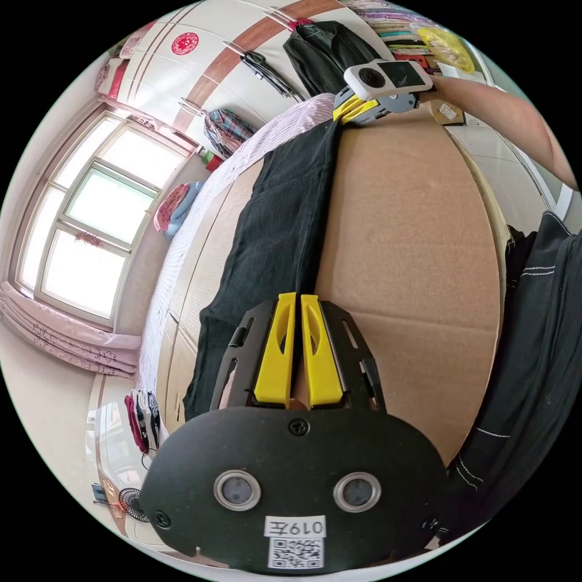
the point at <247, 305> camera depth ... 40.5 centimetres
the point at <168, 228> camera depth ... 236.3 centimetres
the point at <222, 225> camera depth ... 79.7 centimetres
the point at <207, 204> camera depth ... 154.2 centimetres
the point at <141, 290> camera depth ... 255.3 centimetres
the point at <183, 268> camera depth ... 111.5 centimetres
